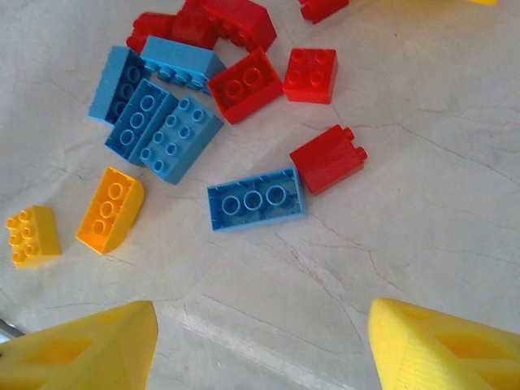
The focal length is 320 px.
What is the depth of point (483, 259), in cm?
18.4
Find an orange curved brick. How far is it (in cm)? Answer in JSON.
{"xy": [110, 210], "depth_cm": 25.8}
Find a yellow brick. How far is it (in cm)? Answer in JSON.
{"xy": [32, 235], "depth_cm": 27.4}
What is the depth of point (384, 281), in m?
0.199
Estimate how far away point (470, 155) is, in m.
0.195
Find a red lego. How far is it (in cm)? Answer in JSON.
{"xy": [327, 157], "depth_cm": 20.8}
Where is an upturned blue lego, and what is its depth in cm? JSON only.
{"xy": [257, 200], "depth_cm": 21.6}
